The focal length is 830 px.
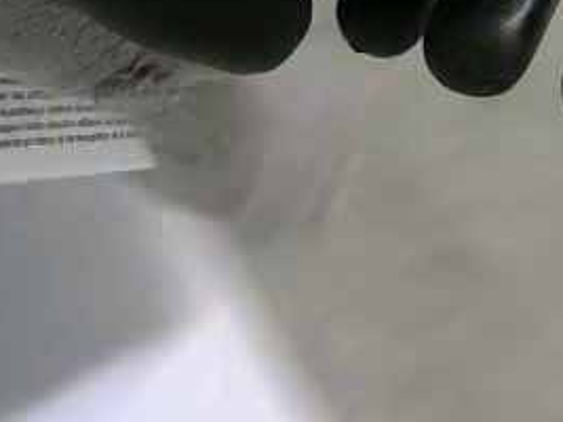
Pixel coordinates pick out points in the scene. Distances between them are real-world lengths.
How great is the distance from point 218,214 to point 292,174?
0.069 m

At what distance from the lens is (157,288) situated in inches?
25.22

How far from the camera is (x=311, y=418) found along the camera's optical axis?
67.2 cm

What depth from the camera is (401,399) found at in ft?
2.119

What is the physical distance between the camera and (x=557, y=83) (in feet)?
1.864

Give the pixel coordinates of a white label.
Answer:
(9, 121)

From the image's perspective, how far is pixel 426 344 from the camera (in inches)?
24.88

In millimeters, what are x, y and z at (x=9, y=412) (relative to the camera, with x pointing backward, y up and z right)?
(-503, -113, -153)

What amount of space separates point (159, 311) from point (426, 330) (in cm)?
19.8

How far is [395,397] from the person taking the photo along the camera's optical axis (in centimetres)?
64.7

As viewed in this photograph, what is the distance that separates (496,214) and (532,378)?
12.4 centimetres

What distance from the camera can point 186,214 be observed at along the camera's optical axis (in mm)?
672

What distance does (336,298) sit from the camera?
64.7 cm

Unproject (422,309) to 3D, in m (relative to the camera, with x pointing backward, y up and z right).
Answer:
(-0.628, -0.073, 0.106)

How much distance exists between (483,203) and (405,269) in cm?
7.7
